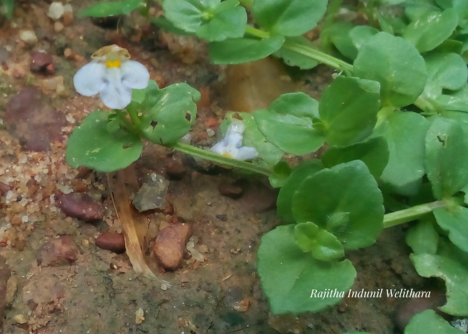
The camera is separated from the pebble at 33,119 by 8cm.
